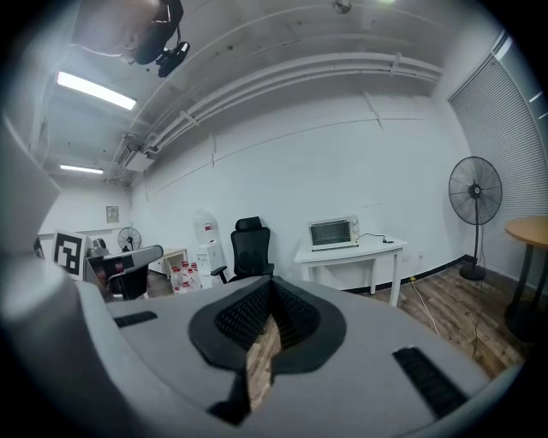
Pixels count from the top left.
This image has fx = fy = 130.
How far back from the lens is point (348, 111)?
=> approximately 50.2 inches
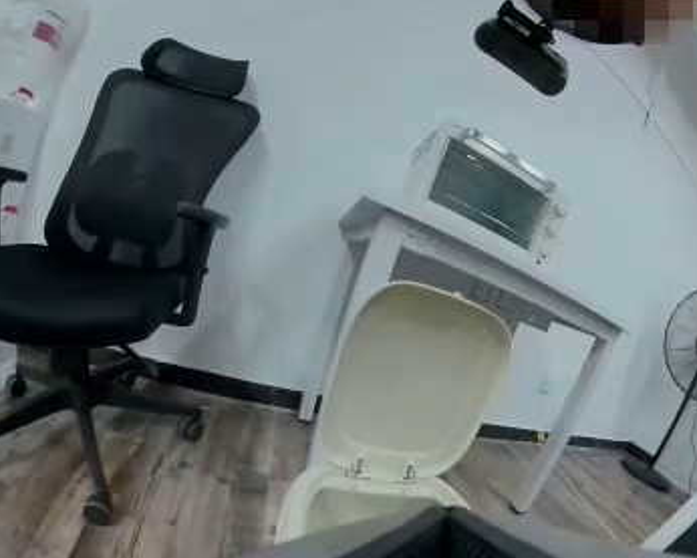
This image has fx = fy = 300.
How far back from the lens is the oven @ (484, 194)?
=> approximately 27.7 inches
